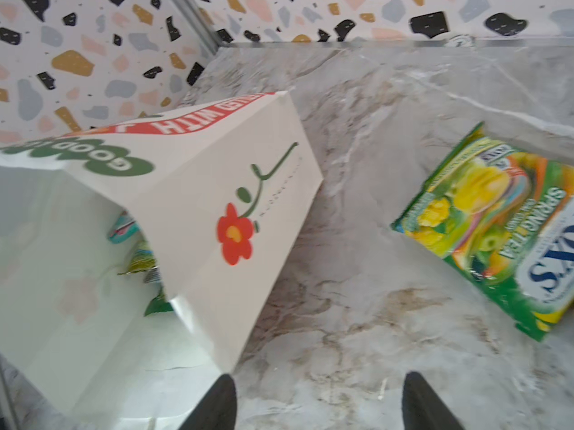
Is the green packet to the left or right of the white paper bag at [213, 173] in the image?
right
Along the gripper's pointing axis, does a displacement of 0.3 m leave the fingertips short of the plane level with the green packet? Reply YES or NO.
NO
